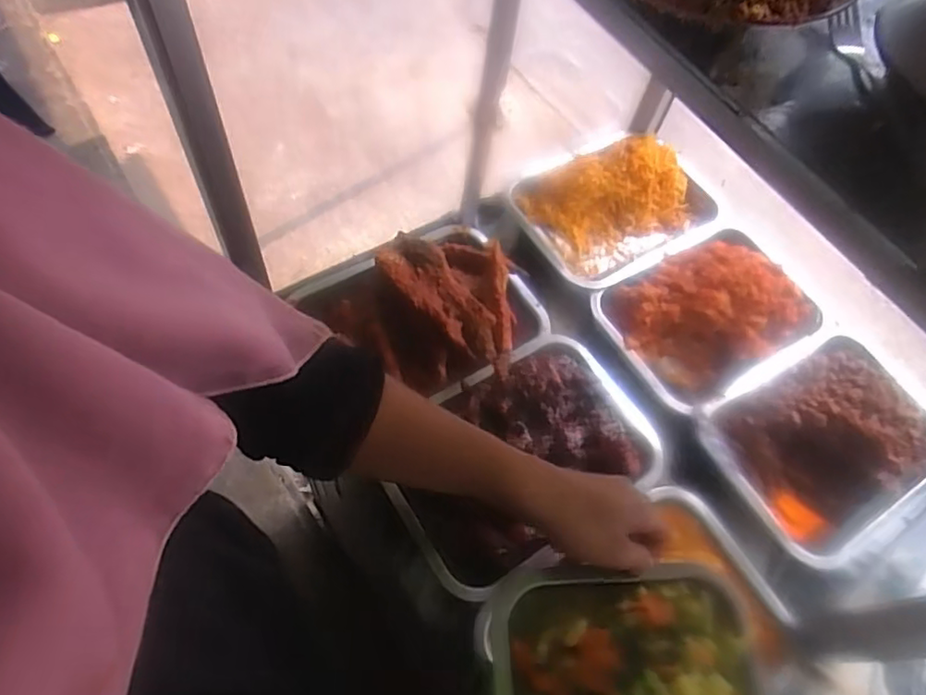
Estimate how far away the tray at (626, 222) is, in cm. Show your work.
Opposite edges: (537, 248), (684, 168)
True span ≈ 21.0 cm
Span in the image = √((684 − 537)² + (248 − 168)²) = 167 px
Focal length ≈ 610 px
Depth = focal length × true span ÷ span in the image = 610 × 21.0 ÷ 167 = 76.7 cm
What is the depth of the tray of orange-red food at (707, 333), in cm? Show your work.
Opposite edges: (628, 364), (781, 267)
True span ≈ 20.6 cm
Span in the image = √((781 − 628)² + (364 − 267)²) = 181 px
Depth = focal length × true span ÷ span in the image = 610 × 20.6 ÷ 181 = 69.4 cm
